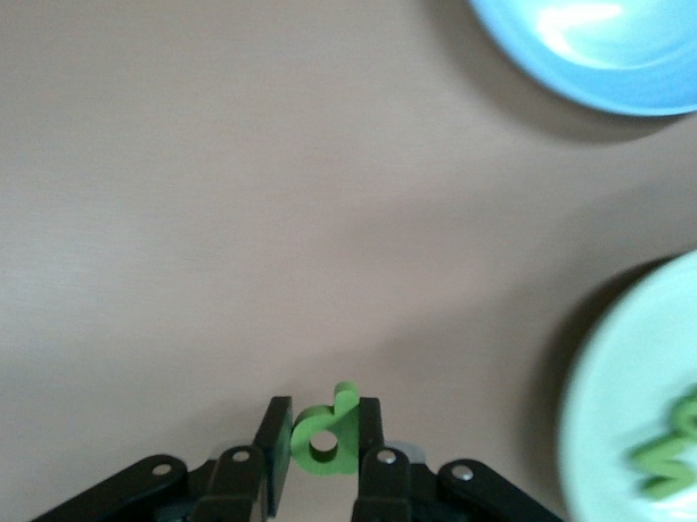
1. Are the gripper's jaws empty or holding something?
Holding something
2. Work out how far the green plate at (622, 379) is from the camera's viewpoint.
8.7 inches
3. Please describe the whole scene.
A black two-jaw gripper holds a green letter-like piece over a plain greyish surface. Part of a bright blue dish shows at the top right, and a pale mint-coloured plate with more green pieces on it is cut off by the right edge.
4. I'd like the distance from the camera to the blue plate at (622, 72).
8.6 inches
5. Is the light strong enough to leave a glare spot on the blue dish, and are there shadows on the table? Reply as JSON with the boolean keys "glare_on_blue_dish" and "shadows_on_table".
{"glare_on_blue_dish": true, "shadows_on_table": true}
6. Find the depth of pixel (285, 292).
8.3 inches
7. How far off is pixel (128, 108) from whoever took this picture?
7.9 inches
